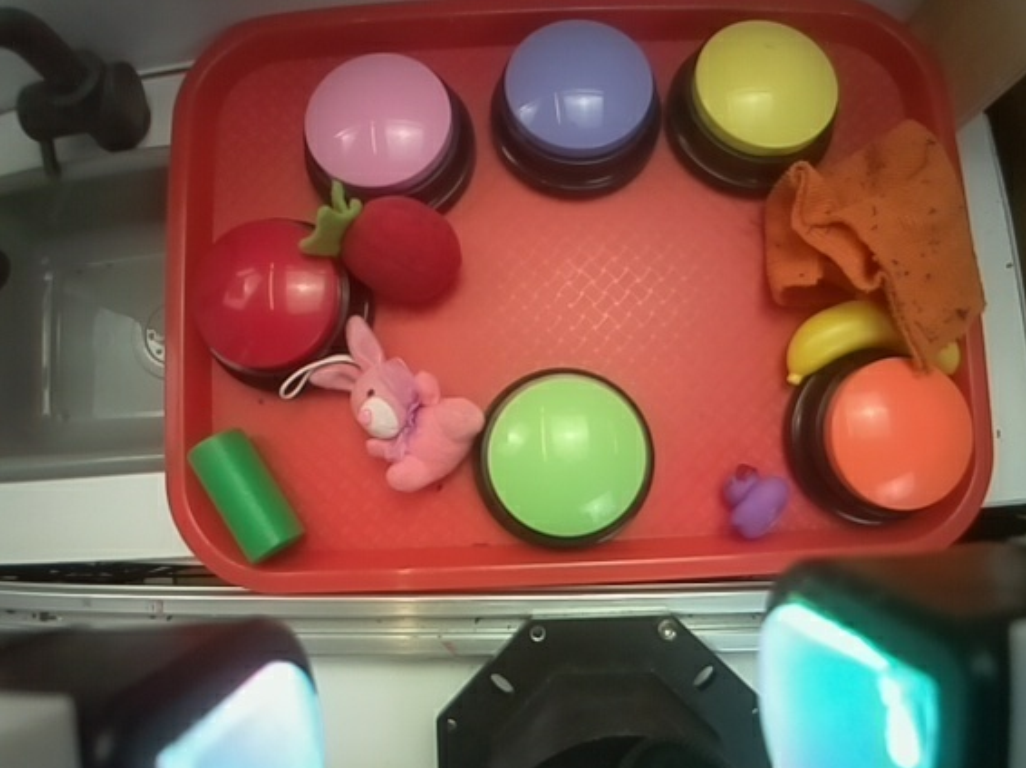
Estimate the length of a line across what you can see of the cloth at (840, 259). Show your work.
True size: about 9.5 cm
Edges: (768, 273), (970, 236)
Size in pixels = sqrt((970 - 768)^2 + (273 - 236)^2) = 205 px
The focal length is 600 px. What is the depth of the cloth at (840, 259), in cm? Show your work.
Depth = focal length * true size / size in pixels = 600 * 9.5 / 205 = 27.8 cm
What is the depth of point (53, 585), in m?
0.305
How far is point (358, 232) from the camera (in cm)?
27.1
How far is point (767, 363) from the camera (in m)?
0.306
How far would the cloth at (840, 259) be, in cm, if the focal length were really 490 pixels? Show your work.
Depth = focal length * true size / size in pixels = 490 * 9.5 / 205 = 22.7 cm
